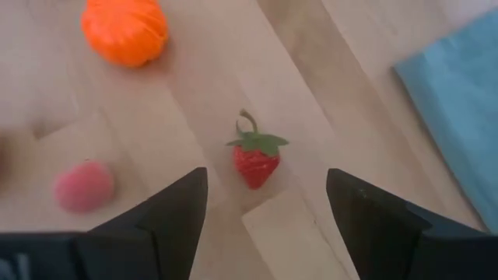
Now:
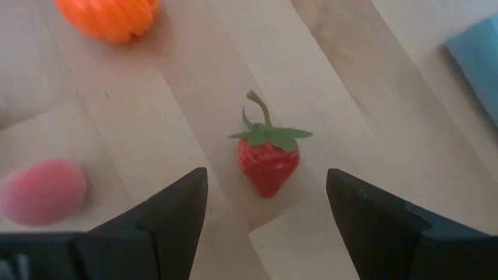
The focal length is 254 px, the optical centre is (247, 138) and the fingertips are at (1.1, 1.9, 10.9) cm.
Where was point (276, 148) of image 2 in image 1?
[262, 153]
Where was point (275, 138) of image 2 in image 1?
[261, 145]
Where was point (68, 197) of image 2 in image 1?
[101, 192]
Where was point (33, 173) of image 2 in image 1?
[76, 174]
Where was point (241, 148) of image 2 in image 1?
[236, 152]
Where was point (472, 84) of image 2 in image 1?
[413, 99]
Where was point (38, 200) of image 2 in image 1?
[81, 195]
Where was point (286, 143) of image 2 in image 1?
[270, 150]
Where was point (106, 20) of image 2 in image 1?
[127, 52]
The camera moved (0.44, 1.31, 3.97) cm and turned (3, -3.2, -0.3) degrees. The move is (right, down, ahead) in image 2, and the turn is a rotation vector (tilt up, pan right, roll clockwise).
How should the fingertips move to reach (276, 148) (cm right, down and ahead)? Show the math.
Same point in image 1: (262, 153)
Lens distortion: small
Without the rotation = (262, 153) rotated by (-3, 3.2, 0.3) degrees = (276, 167)
Parallax in y = 167 - 148 = 19 px
Pixels from centre = 167 - 138 = 29 px
Depth = (focal length * move down - pixels from centre * move ahead) / parallax = (254 * 1.31 - 29 * 3.97) / 19 = (332.74 - 115.13) / 19 = 217.61 / 19 = 11.5 cm
Right of the camera = (x - centre x) * depth / focal length = (276 - 247) * 11.5 / 254 = 1.3 cm
Down from the camera = (y - centre y) * depth / focal length = (148 - 138) * 11.5 / 254 = 0.5 cm
From the fingertips = (right, down, depth) - fingertips = (1.3, 0.5, 11.5) - (1.1, 1.9, 10.9) = (0.2, -1.4, 0.6) cm
Between the fingers? maybe
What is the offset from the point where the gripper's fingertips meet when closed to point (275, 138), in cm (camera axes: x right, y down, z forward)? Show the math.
Same point in image 1: (261, 145)
Lens distortion: small
Without the rotation = (261, 145) rotated by (-3, 3.2, 0.3) degrees = (275, 159)
Parallax in y = 159 - 138 = 21 px
Pixels from centre = 159 - 138 = 21 px
Depth = (focal length * move down - pixels from centre * move ahead) / parallax = (254 * 1.31 - 21 * 3.97) / 21 = (332.74 - 83.37) / 21 = 249.37 / 21 = 11.9 cm
Right of the camera = (x - centre x) * depth / focal length = (275 - 247) * 11.9 / 254 = 1.3 cm
Down from the camera = (y - centre y) * depth / focal length = (138 - 138) * 11.9 / 254 = 0.0 cm
From the fingertips = (right, down, depth) - fingertips = (1.3, 0.0, 11.9) - (1.1, 1.9, 10.9) = (0.2, -1.9, 1.0) cm
Between the fingers? no
